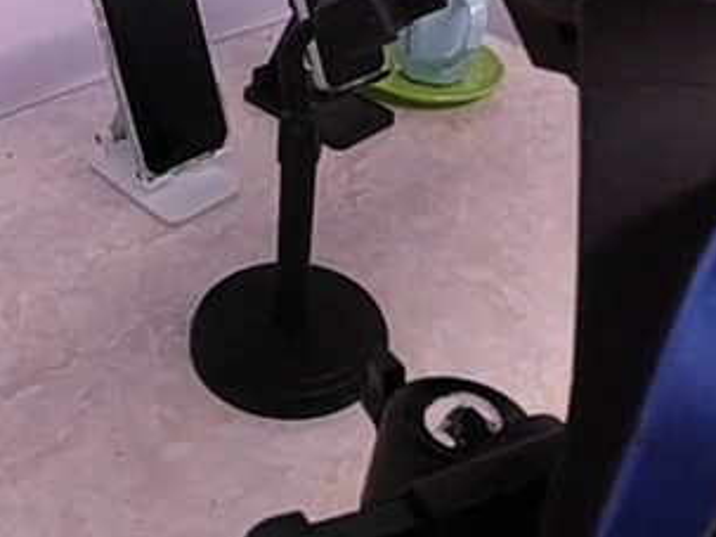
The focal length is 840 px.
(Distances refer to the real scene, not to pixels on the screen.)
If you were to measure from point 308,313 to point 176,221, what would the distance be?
0.424ft

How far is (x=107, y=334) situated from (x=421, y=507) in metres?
0.396

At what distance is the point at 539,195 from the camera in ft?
2.025

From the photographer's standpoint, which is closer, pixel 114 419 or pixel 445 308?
pixel 114 419

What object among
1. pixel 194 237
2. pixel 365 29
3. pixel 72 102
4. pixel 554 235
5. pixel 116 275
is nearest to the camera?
pixel 365 29

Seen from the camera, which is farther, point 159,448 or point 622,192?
point 159,448

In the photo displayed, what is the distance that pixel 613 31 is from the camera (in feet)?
0.243

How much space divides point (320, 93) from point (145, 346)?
11.47 inches

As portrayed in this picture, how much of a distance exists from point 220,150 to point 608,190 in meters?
0.511

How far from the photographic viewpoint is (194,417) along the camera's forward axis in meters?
0.428

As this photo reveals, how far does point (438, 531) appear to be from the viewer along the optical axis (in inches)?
3.95

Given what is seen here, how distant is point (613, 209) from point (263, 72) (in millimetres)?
627

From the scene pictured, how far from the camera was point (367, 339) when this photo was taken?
0.469 meters

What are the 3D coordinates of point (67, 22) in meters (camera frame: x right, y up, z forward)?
(-0.250, 0.213, 0.672)

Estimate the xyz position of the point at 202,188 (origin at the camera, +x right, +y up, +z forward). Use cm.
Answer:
(-10.9, 5.6, 57.6)

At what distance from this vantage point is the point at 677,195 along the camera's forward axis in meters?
0.071

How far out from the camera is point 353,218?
1.881 feet

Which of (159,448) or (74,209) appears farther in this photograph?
(74,209)

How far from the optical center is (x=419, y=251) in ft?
1.815

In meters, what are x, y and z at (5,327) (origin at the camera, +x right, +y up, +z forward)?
(-0.208, -0.035, 0.464)

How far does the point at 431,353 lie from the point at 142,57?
256mm

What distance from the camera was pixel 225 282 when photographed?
49.4 centimetres

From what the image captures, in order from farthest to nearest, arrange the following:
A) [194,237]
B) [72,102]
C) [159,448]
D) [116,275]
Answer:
[72,102] > [194,237] > [116,275] > [159,448]
